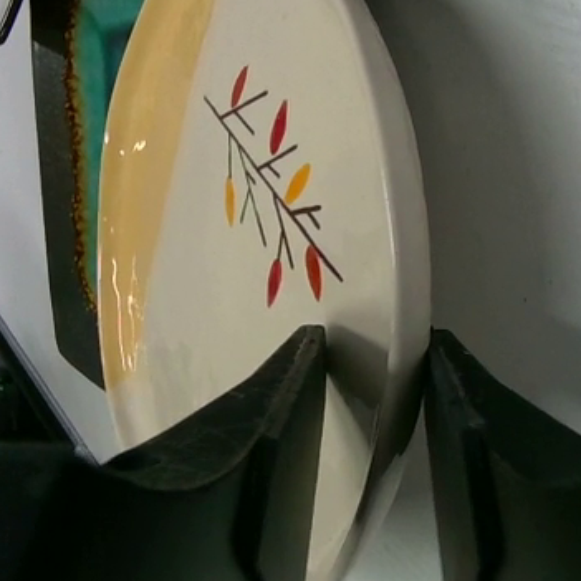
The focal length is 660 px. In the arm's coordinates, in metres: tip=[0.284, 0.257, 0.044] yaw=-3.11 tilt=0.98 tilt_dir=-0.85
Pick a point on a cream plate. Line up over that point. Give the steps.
Cream plate: at (264, 211)
Where the gripper would land: (373, 340)
Error right in the image ≈ -0.053 m
Error up in the image ≈ 0.026 m
Image right, in the arm's axes = (cos(yaw), sin(yaw)) = (cos(-3.11), sin(-3.11)) = (-1.000, -0.032)
Image up, in the arm's axes = (-sin(yaw), cos(yaw)) = (0.032, -1.000)
Move = error right · image right + error up · image up = -0.053 · (-1.000, -0.032) + 0.026 · (0.032, -1.000) = (0.054, -0.024) m
New position = tip + move = (0.284, 0.257) + (0.054, -0.024) = (0.338, 0.233) m
Distance to move = √(0.054² + (-0.024)²) = 0.059 m
Lined up to begin with (within 0.02 m)? 0.059 ≥ 0.02, so no
